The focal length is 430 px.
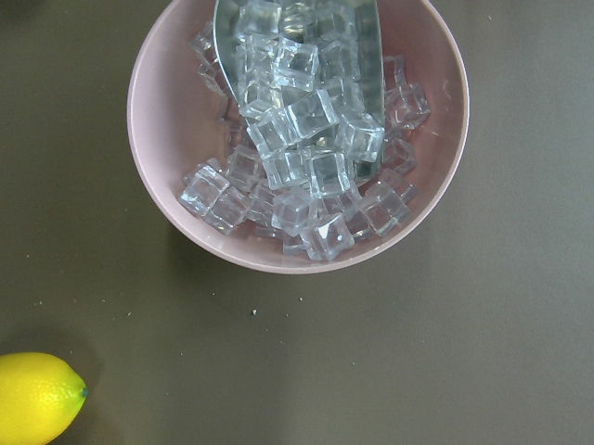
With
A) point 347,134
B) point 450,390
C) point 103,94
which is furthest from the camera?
point 103,94

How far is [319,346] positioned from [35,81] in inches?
12.87

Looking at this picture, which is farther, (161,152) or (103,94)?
(103,94)

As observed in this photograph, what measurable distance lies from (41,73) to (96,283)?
0.19 metres

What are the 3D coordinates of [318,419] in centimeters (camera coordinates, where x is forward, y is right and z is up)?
(32.3, 1.6, -15.0)

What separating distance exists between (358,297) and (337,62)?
172 millimetres

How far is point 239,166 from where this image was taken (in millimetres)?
295

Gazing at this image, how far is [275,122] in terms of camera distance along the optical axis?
0.853 feet

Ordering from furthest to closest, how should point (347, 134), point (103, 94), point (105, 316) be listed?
point (103, 94), point (105, 316), point (347, 134)

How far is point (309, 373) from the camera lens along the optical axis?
32.7 cm

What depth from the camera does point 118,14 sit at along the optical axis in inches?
14.59

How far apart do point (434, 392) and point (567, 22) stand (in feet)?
1.03

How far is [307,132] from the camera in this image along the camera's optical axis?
0.842ft

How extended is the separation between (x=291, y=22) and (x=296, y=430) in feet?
0.94

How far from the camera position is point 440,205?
0.34 m

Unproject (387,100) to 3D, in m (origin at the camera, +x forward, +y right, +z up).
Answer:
(0.298, 0.062, 0.084)

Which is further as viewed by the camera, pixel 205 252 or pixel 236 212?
pixel 205 252

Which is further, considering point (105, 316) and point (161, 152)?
point (105, 316)

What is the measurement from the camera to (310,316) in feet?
1.09

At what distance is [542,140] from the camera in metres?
0.34

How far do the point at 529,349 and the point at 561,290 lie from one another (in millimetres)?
50

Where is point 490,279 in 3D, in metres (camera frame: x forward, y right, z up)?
(0.328, 0.147, -0.045)

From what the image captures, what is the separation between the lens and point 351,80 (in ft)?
0.87
